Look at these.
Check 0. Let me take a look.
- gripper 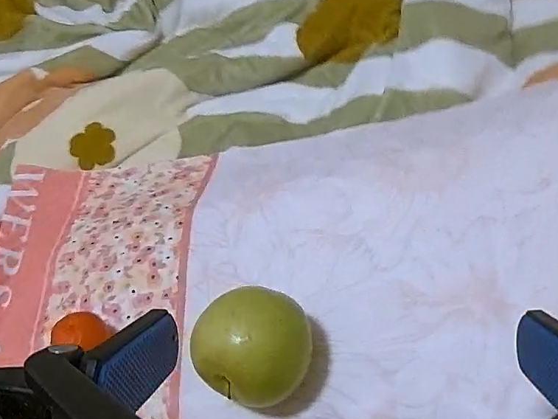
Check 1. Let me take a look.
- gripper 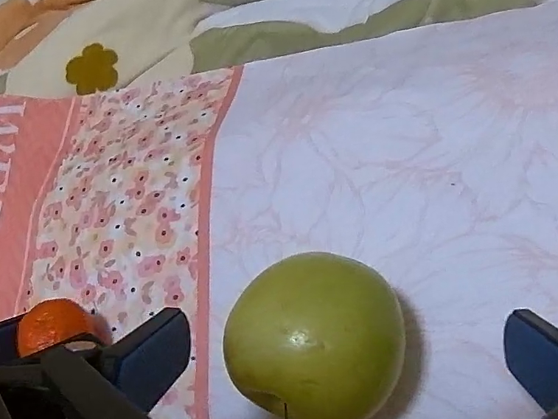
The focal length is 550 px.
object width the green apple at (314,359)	53 mm
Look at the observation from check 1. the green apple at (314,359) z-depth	144 mm
